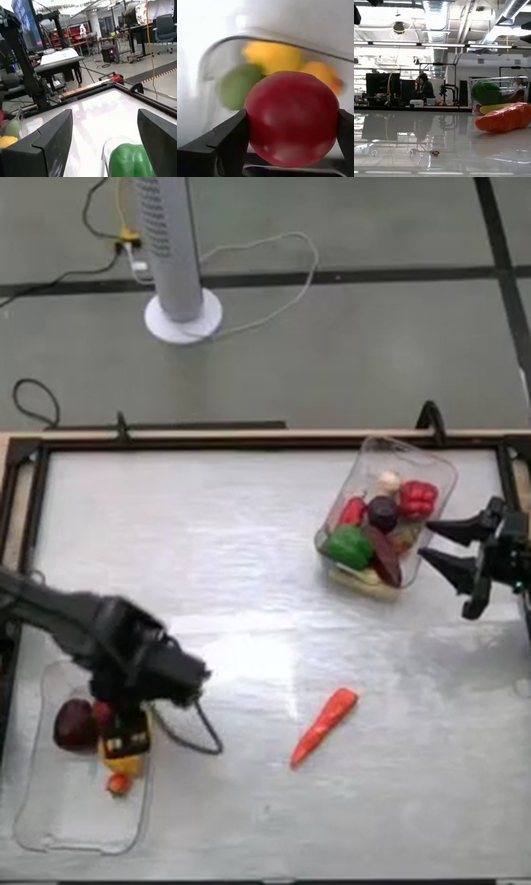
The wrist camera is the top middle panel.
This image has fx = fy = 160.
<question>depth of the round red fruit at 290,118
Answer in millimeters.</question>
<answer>86 mm.</answer>
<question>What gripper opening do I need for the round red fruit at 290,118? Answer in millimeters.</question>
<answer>53 mm.</answer>
